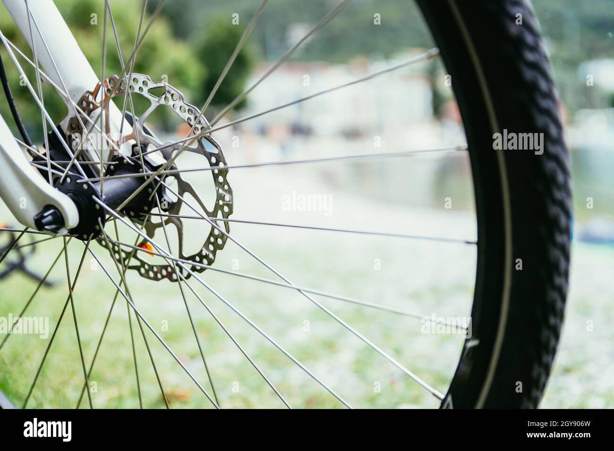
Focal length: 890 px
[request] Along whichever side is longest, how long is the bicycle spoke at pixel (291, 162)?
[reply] 25.8 cm
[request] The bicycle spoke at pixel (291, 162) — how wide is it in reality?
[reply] 0.2 cm
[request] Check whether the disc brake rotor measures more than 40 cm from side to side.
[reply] no
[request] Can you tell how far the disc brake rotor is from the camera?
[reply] 67.8 cm
